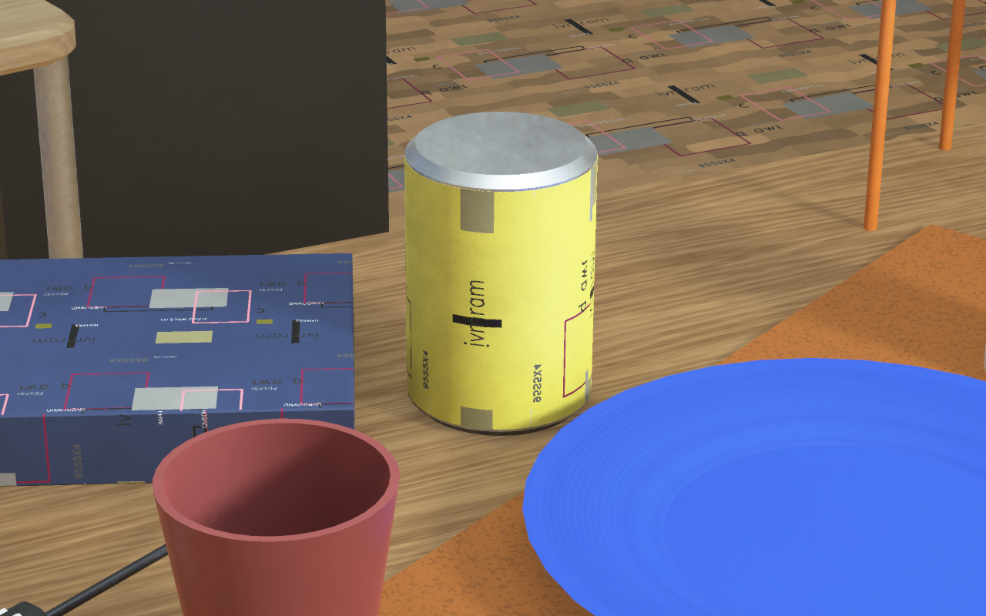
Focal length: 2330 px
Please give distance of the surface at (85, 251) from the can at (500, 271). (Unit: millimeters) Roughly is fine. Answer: 1549
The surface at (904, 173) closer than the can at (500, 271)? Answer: No
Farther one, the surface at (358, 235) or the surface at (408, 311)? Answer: surface at (358, 235)
